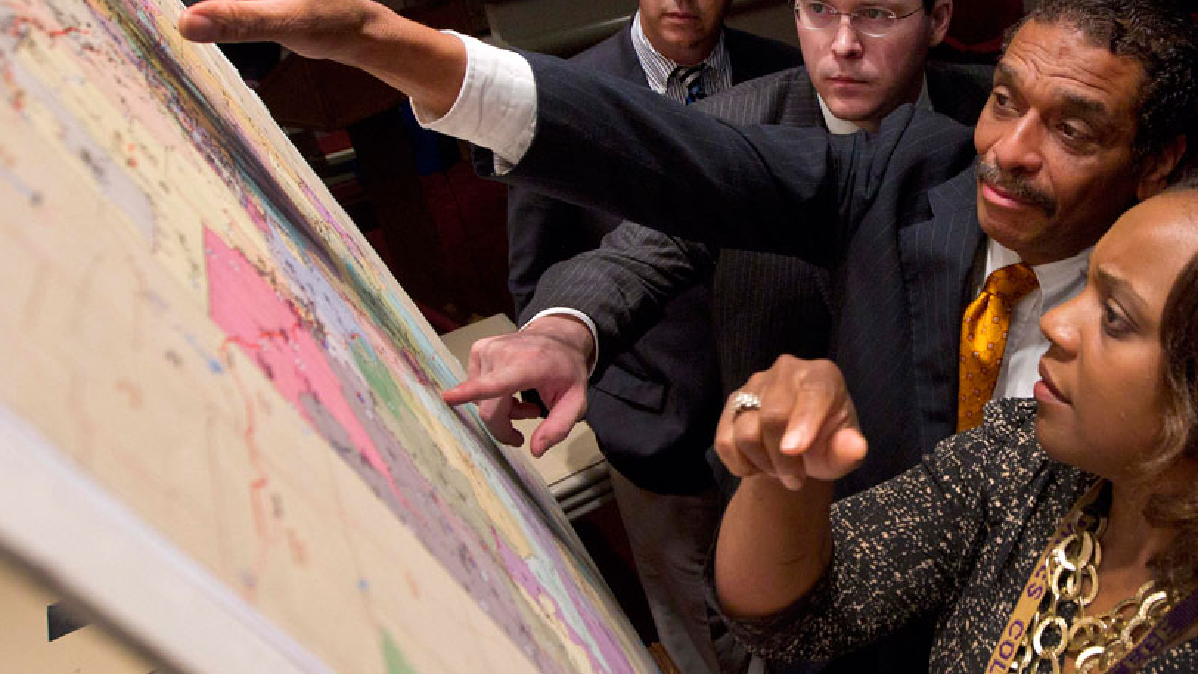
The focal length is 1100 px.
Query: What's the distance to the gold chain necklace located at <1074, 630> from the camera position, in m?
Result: 0.746
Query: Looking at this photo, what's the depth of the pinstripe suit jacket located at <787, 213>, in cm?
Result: 96.6
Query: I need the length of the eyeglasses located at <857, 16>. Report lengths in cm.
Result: 13.1
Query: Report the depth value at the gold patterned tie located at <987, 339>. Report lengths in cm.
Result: 91.8
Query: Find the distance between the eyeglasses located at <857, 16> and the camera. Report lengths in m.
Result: 1.162
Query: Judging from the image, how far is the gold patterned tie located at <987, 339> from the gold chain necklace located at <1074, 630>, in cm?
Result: 25.4
